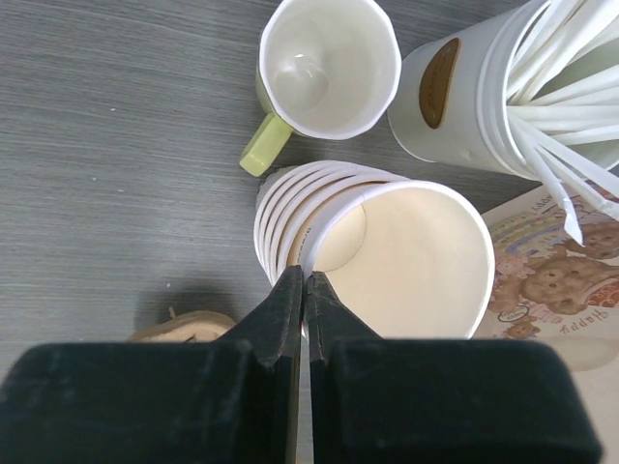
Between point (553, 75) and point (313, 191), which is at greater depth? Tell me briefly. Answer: Looks like point (553, 75).
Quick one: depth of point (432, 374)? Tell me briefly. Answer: Roughly 3.2cm from the viewpoint.
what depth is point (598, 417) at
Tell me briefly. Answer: About 17.2cm.
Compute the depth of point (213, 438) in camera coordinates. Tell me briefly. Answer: 2.9cm, roughly.
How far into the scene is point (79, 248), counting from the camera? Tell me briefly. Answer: 31.6cm, roughly.
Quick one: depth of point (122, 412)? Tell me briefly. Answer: Approximately 3.0cm.
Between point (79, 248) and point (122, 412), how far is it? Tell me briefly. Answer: I'd say 33.8cm.
